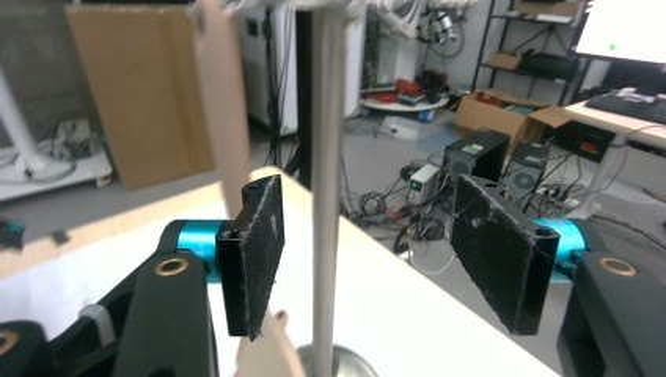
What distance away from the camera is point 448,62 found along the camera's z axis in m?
3.149

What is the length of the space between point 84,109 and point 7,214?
0.863 meters

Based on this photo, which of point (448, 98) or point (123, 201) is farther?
point (448, 98)

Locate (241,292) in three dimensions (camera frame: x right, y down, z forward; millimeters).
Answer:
(-19, 22, 72)

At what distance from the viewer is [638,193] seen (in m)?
1.970

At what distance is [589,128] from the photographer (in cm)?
228.5

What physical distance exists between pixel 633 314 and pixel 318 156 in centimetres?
16.8

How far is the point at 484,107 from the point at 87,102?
2.676 meters

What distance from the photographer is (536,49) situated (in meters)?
2.659

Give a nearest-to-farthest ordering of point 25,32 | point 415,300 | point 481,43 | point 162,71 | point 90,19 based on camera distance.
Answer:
point 415,300, point 90,19, point 162,71, point 25,32, point 481,43

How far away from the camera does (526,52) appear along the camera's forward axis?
2.610 meters

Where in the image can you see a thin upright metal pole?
(325, 195)

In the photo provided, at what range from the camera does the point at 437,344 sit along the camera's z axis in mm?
431

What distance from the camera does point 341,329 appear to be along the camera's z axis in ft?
1.469

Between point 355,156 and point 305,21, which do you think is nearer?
point 305,21

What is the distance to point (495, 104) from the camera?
8.212 feet

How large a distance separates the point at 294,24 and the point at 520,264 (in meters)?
1.524

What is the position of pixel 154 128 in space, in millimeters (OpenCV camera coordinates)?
(-947, -315, 1800)
